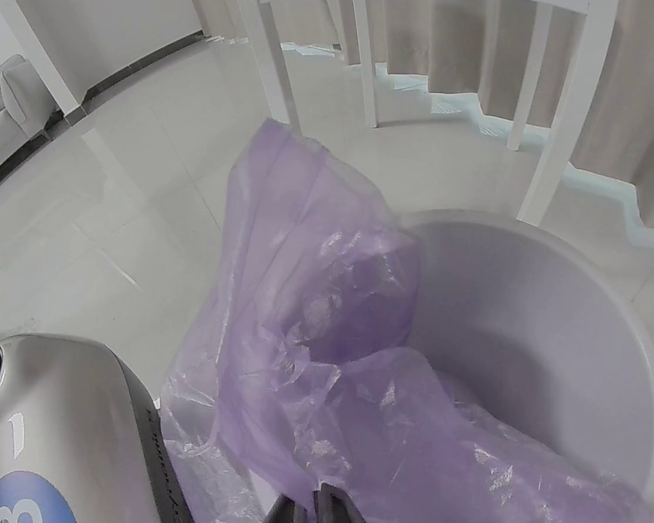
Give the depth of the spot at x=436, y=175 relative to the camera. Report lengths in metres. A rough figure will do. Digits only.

0.60

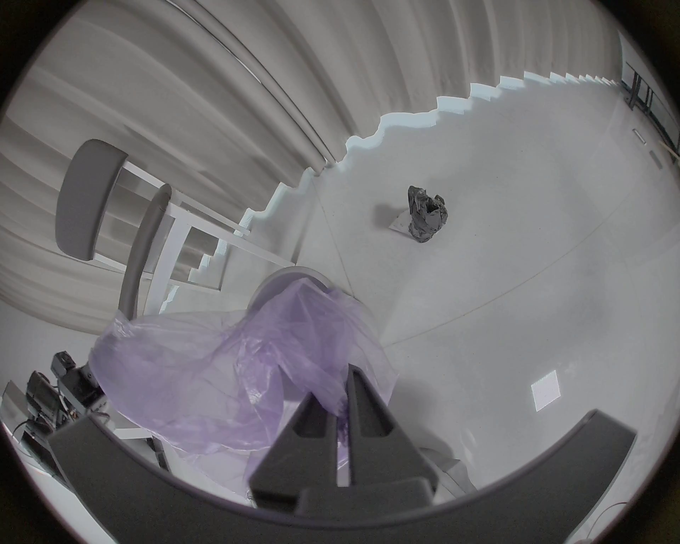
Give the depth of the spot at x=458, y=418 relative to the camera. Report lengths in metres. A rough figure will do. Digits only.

0.30

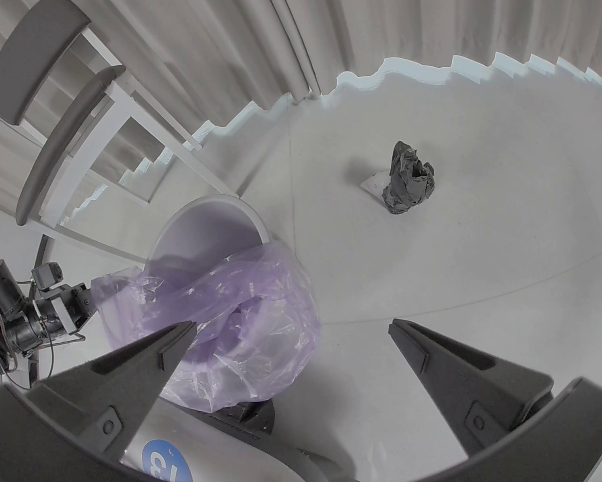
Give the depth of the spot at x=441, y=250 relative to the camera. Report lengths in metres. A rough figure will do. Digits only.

0.37

